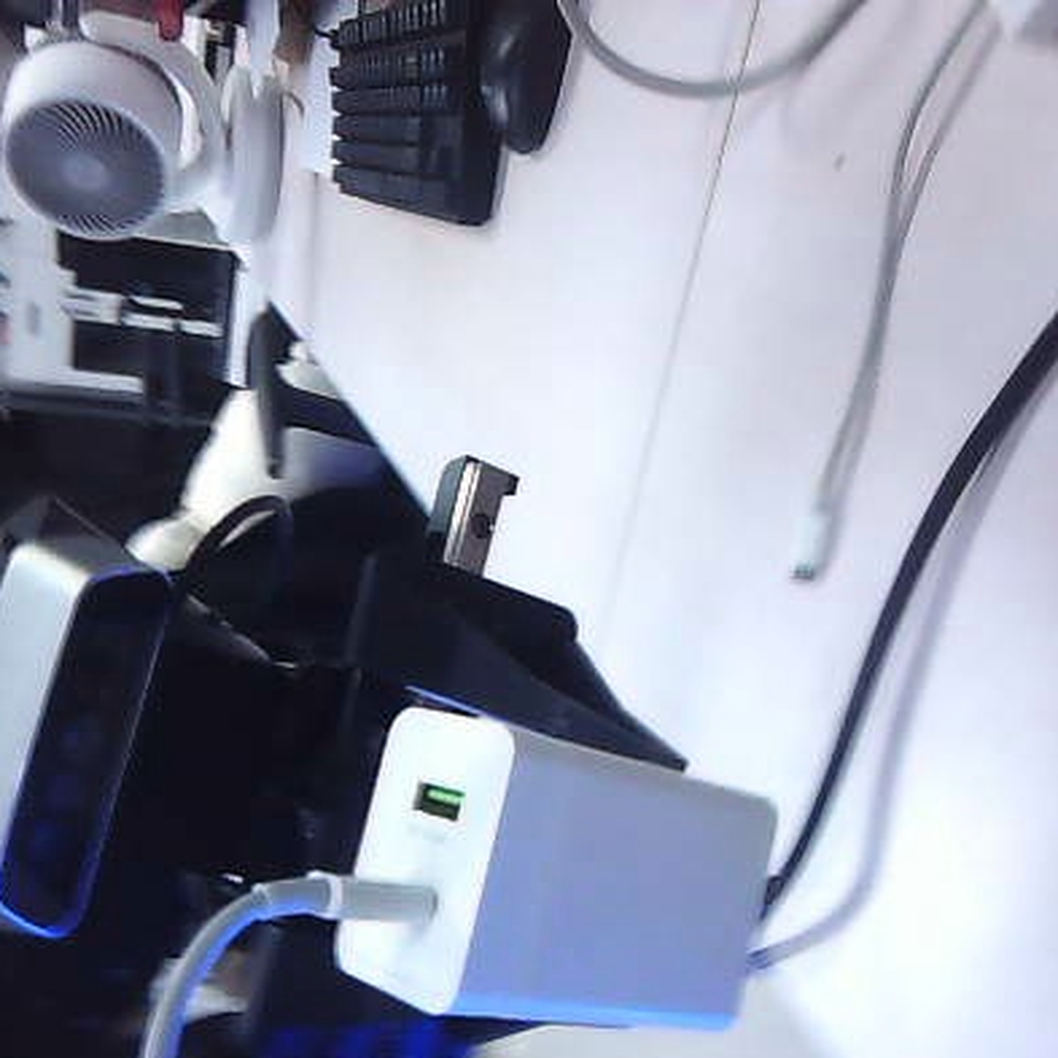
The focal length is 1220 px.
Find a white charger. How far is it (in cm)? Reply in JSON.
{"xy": [596, 876], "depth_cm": 20.3}
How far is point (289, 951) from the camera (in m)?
0.262
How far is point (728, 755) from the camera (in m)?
0.507
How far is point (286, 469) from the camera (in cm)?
186.6
